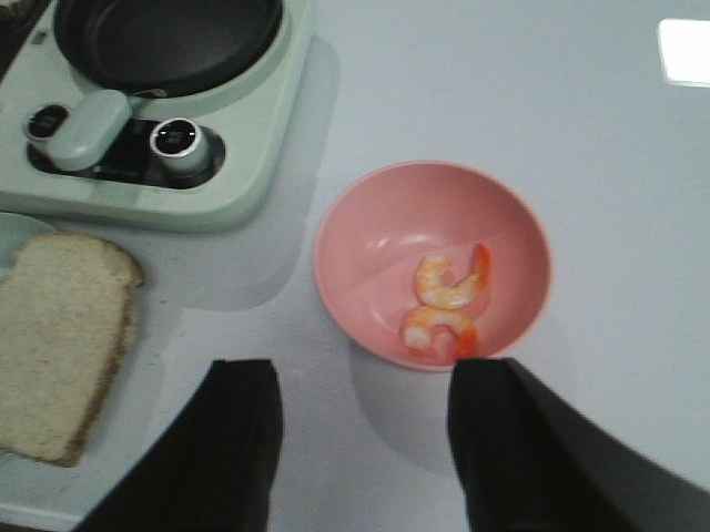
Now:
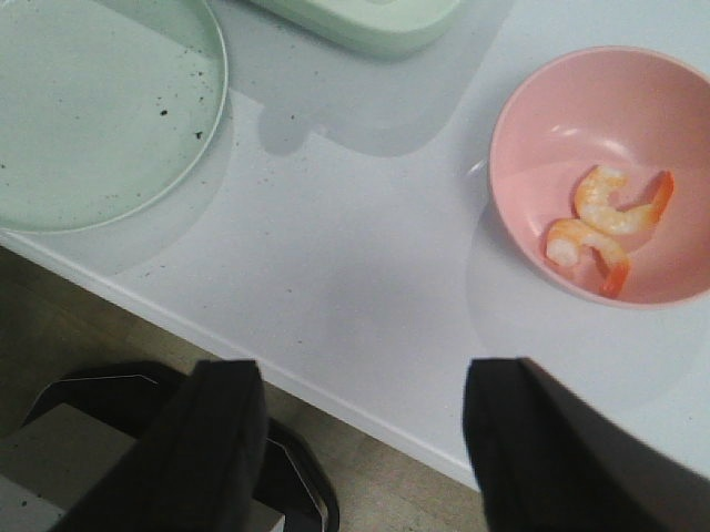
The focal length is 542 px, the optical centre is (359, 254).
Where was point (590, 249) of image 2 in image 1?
[443, 327]
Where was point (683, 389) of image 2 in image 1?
hidden
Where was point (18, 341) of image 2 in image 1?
out of view
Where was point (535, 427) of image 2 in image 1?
on the gripper
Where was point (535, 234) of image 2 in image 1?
[392, 331]
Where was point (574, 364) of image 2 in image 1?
hidden
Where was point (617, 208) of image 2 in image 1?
[452, 286]
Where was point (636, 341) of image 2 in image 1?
hidden
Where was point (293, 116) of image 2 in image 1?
[163, 302]
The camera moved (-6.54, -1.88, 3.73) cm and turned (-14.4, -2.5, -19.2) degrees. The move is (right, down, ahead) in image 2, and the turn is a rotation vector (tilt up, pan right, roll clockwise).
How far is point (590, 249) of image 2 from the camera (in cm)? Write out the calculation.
In image 1: (443, 327)
Lens distortion: small
Corrected for the turn = (443, 327) rotated by (14.4, 2.5, 19.2) degrees = (460, 220)
Shift in x = 460 - 590 = -130 px
Pixels from centre = 460 - 359 = 101 px
Depth = (focal length × move right - pixels from centre × move ahead) / shift = (542 × (-6.54) - 101 × 3.73) / (-130) = (-3544.68 - 376.73) / (-130) = -3921.41 / (-130) = 30.2 cm
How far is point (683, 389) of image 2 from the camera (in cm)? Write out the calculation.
In image 1: hidden, so can't triangulate
Depth by eye ≈ 29.6 cm
